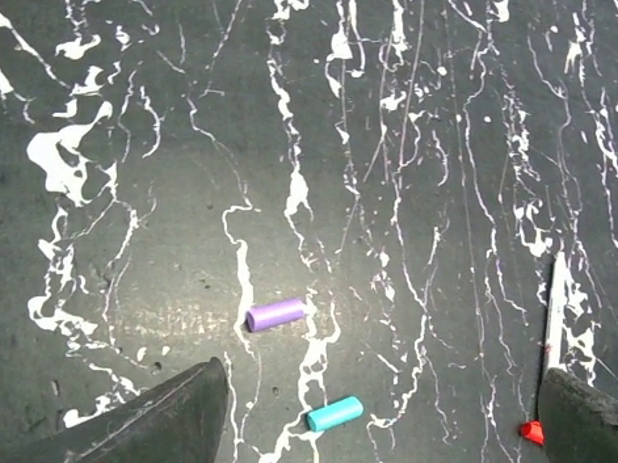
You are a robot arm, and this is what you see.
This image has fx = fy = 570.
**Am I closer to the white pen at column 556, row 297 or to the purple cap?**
purple cap

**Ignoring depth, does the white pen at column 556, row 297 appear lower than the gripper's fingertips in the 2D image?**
no

